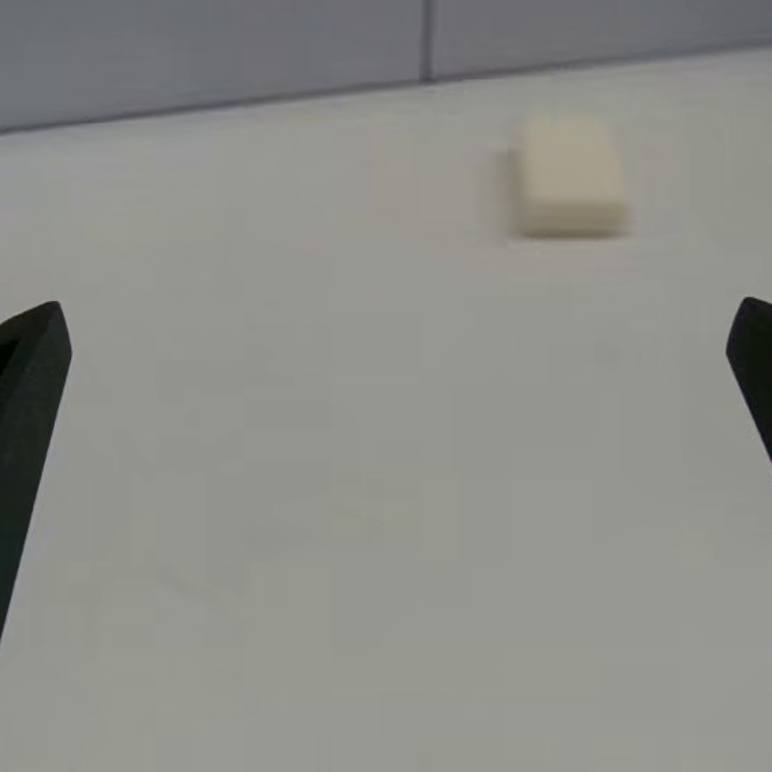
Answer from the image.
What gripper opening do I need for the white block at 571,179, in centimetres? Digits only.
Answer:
5.8
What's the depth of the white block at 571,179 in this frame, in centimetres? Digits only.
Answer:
50.0
